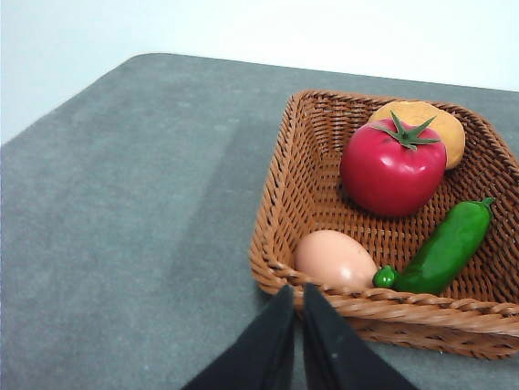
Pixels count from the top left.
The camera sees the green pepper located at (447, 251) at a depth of 0.27m.
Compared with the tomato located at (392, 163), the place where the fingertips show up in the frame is lower.
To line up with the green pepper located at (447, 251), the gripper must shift right.
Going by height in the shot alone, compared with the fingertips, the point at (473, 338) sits lower.
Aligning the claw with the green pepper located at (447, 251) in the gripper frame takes 0.10m to the right and 0.06m down.
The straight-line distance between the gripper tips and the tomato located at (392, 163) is 0.20m.
